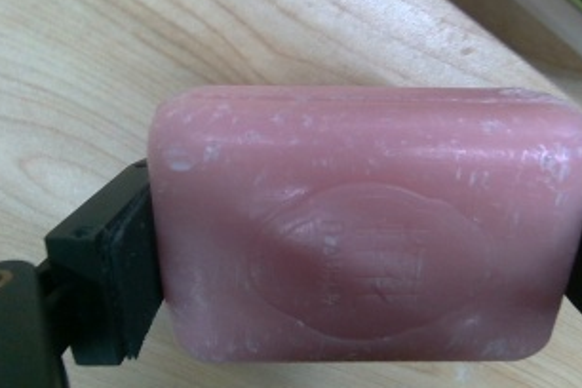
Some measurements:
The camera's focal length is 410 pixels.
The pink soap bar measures 5.1 cm across.
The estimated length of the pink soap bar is 7.4 cm.
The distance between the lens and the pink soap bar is 6.8 cm.
